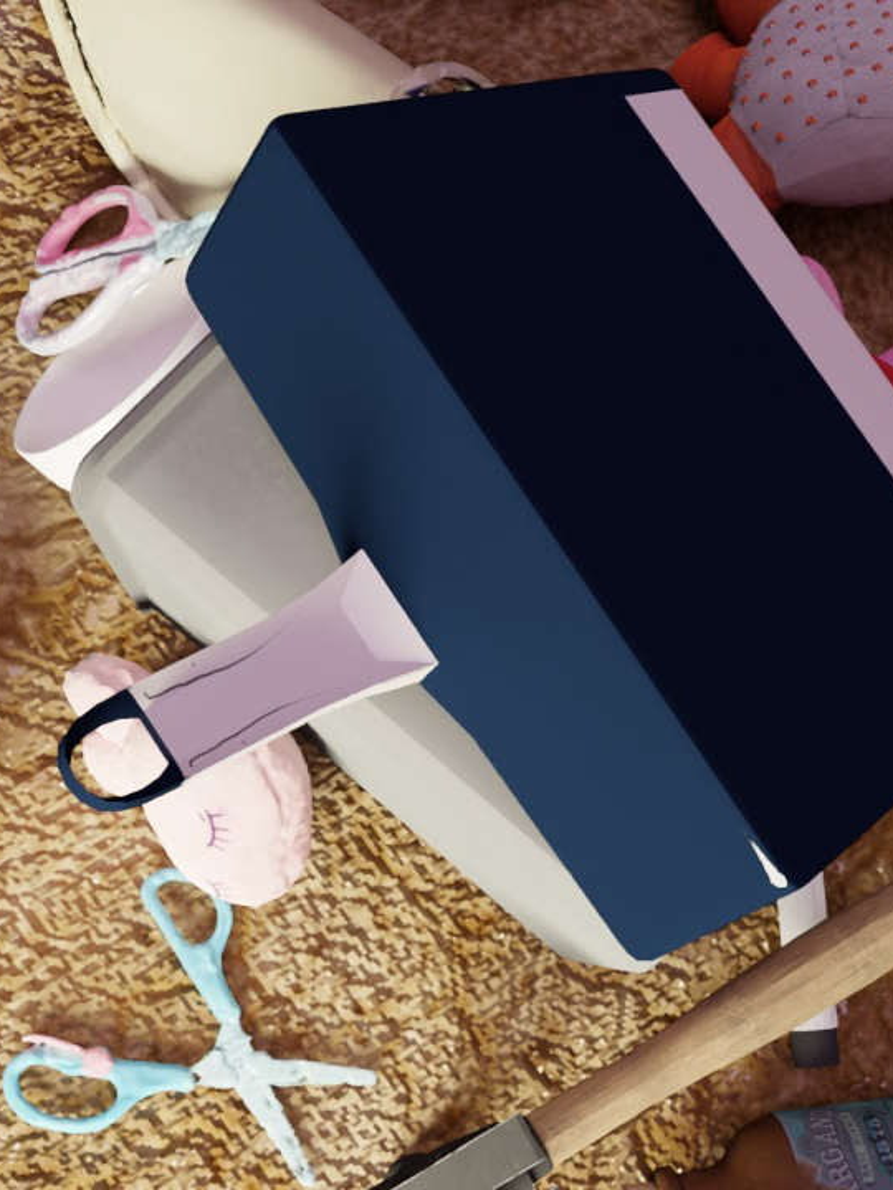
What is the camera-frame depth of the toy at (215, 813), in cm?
55.4
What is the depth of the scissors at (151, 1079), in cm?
57.5
